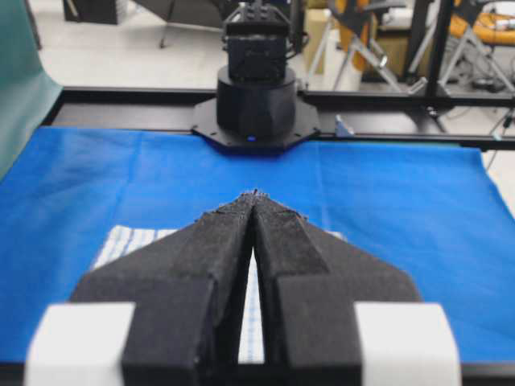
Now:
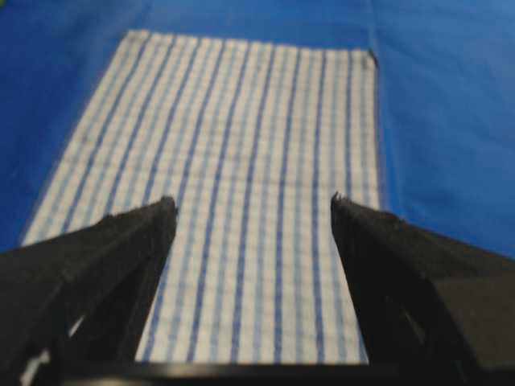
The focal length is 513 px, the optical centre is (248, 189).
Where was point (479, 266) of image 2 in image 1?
on the gripper
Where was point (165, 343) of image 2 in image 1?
out of view
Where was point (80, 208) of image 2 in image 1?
out of view
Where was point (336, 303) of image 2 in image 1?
out of view
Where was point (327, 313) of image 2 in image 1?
out of view
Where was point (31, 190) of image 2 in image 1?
out of view
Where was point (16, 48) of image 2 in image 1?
out of view
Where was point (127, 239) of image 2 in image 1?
on the gripper
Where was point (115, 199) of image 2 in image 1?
out of view
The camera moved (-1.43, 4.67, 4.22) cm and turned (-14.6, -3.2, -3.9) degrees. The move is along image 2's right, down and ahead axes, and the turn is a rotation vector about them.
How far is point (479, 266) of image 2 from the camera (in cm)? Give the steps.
Same point in image 1: it moves with the camera, so can't triangulate
Depth ~ 9.8 cm
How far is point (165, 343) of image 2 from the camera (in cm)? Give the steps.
Same point in image 1: out of view, so can't triangulate
Depth ~ 31.5 cm
